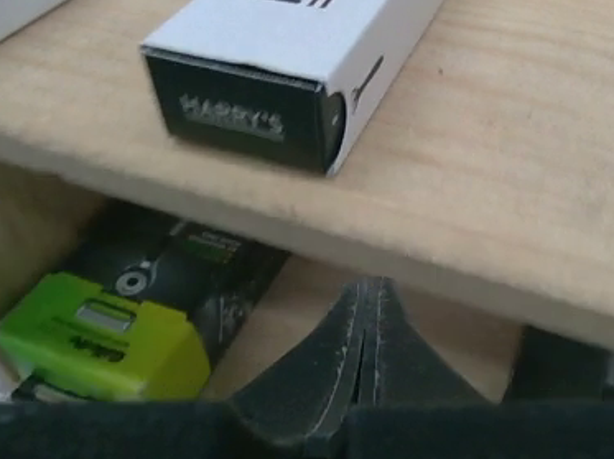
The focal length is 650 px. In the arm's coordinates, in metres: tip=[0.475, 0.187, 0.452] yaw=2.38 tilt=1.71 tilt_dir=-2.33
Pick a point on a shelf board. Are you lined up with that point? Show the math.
Shelf board: pixel (522, 178)
Going straight down, the gripper lands at: (371, 316)
Offset right in the image: about 0.043 m
Offset up in the image: about 0.049 m
Image right, in the arm's axes = (cos(yaw), sin(yaw)) = (cos(2.38), sin(2.38)) = (-0.724, 0.690)
Image up, in the arm's axes = (-sin(yaw), cos(yaw)) = (-0.690, -0.724)
Move = offset right * image right + offset up * image up = 0.043 * (-0.724, 0.690) + 0.049 * (-0.690, -0.724) = (-0.065, -0.006) m
Goal = tip + move = (0.475, 0.187) + (-0.065, -0.006) = (0.410, 0.181) m
Length of the move = sqrt((-0.065)^2 + (-0.006)^2) = 0.065 m
Lined up (within 0.02 m)? 0.065 >= 0.02, so no
